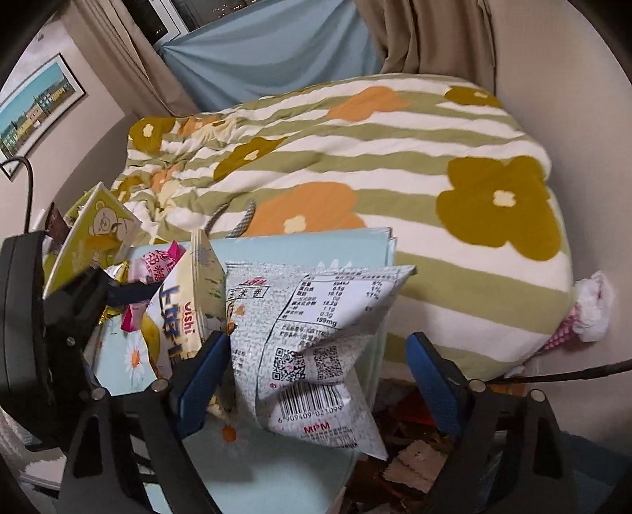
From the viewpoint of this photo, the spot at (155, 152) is 91.2cm away.
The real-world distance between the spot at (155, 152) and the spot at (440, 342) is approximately 135.4cm.
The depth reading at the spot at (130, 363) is 21.3cm.
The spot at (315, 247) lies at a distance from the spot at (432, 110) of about 64.7cm.
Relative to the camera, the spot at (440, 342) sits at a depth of 33.1cm.
